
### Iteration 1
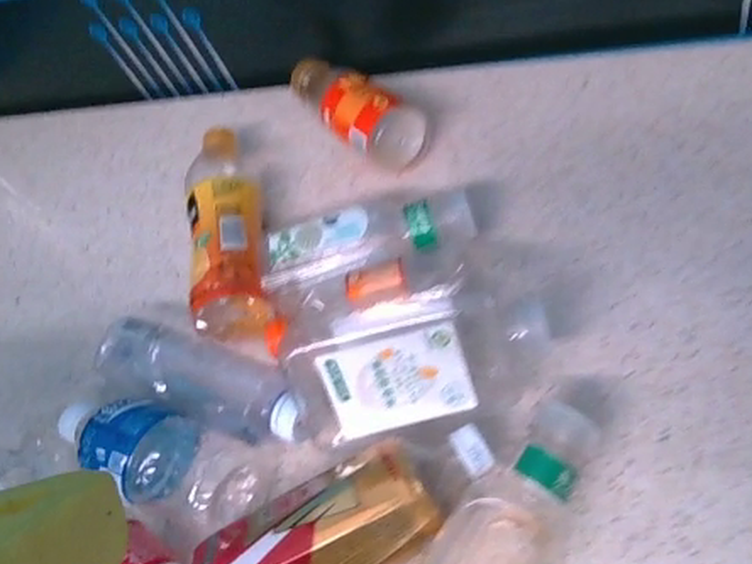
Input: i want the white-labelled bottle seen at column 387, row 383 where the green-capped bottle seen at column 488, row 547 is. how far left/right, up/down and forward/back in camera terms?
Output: 59 mm right / 83 mm down / 42 mm back

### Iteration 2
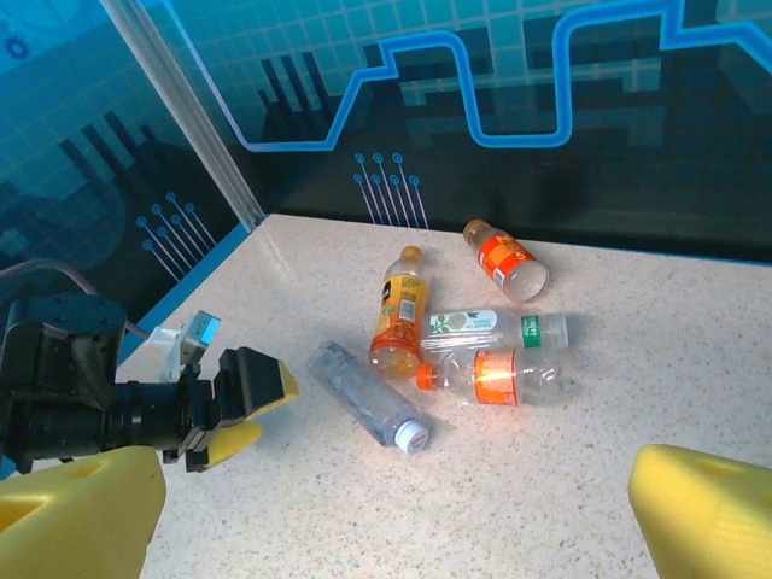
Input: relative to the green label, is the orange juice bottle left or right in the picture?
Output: left
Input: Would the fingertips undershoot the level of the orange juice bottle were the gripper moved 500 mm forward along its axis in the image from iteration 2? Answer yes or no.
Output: no
